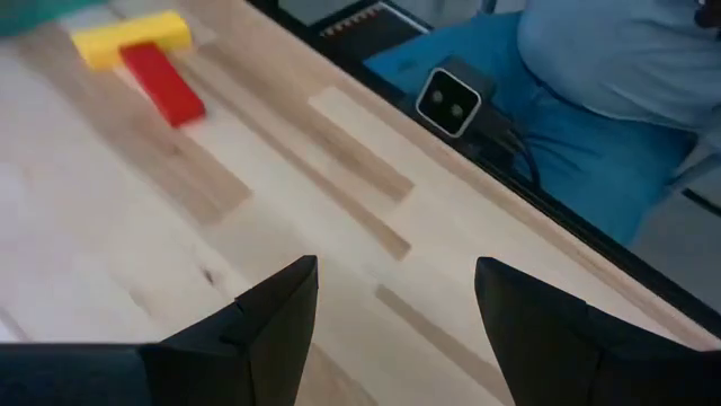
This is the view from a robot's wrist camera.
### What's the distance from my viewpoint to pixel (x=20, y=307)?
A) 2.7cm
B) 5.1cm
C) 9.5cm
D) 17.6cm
D)

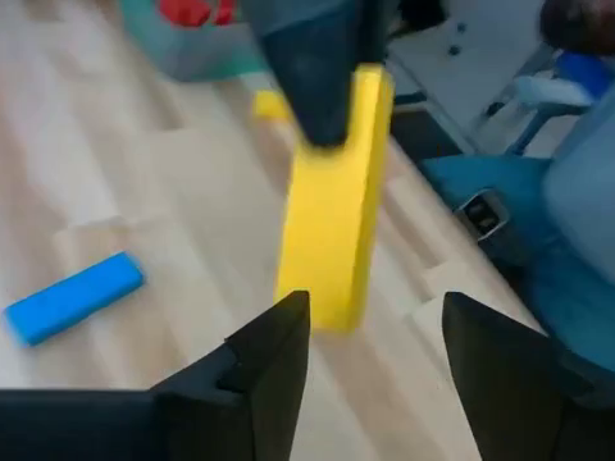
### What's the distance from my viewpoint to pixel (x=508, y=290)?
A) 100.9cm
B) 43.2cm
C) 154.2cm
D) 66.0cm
B)

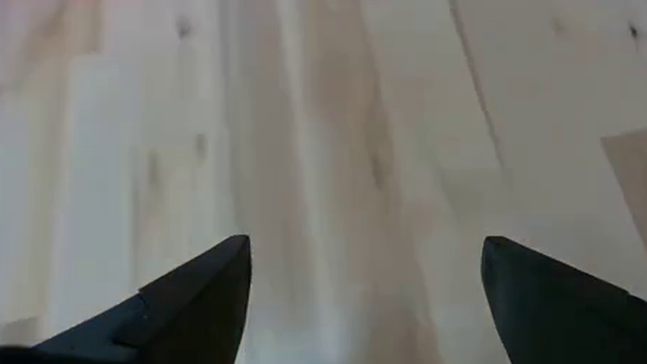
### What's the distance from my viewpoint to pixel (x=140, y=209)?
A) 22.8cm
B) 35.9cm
A)

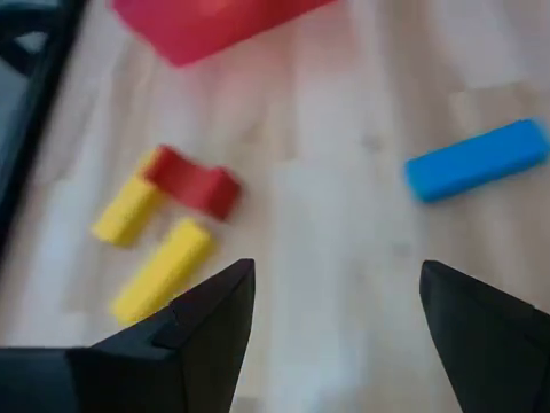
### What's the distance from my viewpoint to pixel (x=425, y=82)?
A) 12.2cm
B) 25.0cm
B)

